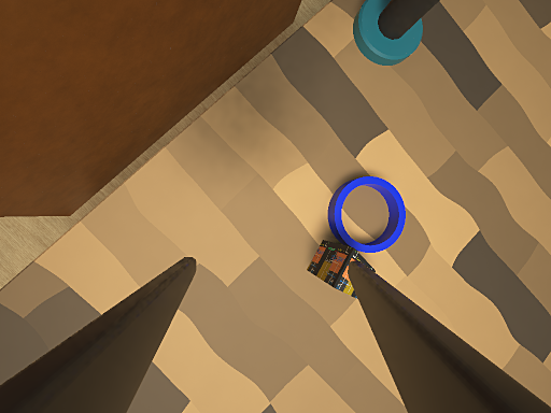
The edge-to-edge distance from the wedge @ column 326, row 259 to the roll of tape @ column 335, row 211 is 8 millimeters.
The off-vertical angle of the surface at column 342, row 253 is 0 deg.
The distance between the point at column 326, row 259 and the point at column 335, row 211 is 61 millimeters.
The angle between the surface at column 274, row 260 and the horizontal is 0 deg.
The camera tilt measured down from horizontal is 80 deg.
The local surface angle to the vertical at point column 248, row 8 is 0 deg.
